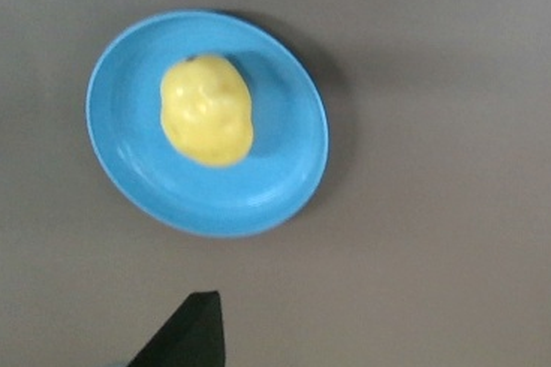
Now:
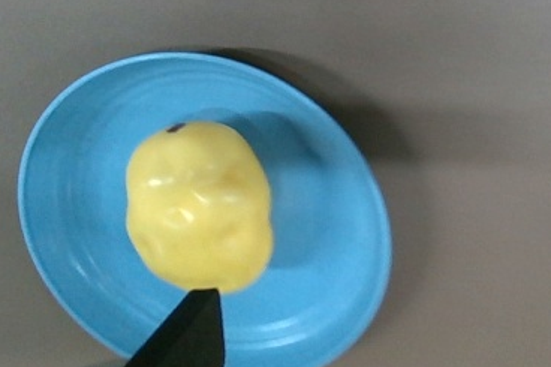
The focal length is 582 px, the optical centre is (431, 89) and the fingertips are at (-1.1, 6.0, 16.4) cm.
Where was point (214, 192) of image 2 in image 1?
[217, 97]
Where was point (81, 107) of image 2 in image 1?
[127, 49]
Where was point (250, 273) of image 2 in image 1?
[239, 151]
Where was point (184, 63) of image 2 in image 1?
[195, 19]
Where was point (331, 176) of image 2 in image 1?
[292, 94]
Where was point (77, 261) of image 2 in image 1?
[122, 152]
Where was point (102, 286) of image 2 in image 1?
[139, 169]
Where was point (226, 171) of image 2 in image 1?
[224, 84]
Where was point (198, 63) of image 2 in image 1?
[204, 19]
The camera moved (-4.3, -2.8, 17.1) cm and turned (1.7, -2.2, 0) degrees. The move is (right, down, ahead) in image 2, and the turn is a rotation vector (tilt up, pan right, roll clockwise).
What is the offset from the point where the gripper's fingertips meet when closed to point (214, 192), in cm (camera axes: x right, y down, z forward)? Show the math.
In image 1: (217, 97)
Lens distortion: small
Without the rotation = (217, 97) rotated by (-1.7, 2.2, 0) degrees = (242, 114)
Disparity in y = 114 - 192 = -78 px
Pixels from centre = 114 - 89 = 25 px
Depth = (focal length * move down - pixels from centre * move ahead) / disparity = (582 * (-2.8) - 25 * 17.1) / (-78) = (-1629.6 - 427.5) / (-78) = -2057.1 / (-78) = 26.4 cm
Right of the camera = (x - centre x) * depth / focal length = (214 - 431) * 26.4 / 582 = -9.8 cm
Down from the camera = (y - centre y) * depth / focal length = (192 - 89) * 26.4 / 582 = 4.7 cm
From the fingertips = (right, down, depth) - fingertips = (-9.8, 4.7, 26.4) - (-1.1, 6.0, 16.4) = (-8.7, -1.3, 10.0) cm
Between the fingers? no
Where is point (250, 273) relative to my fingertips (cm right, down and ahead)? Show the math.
In image 1: (239, 151)
Lens distortion: small
Without the rotation = (239, 151) rotated by (-1.7, 2.2, 0) degrees = (263, 168)
Disparity in y = 168 - 273 = -105 px
Pixels from centre = 168 - 89 = 79 px
Depth = (focal length * move down - pixels from centre * move ahead) / disparity = (582 * (-2.8) - 79 * 17.1) / (-105) = (-1629.6 - 1350.9) / (-105) = -2980.5 / (-105) = 28.4 cm
Right of the camera = (x - centre x) * depth / focal length = (250 - 431) * 28.4 / 582 = -8.8 cm
Down from the camera = (y - centre y) * depth / focal length = (273 - 89) * 28.4 / 582 = 9.0 cm
From the fingertips = (right, down, depth) - fingertips = (-8.8, 9.0, 28.4) - (-1.1, 6.0, 16.4) = (-7.7, 3.0, 12.0) cm
Between the fingers? no
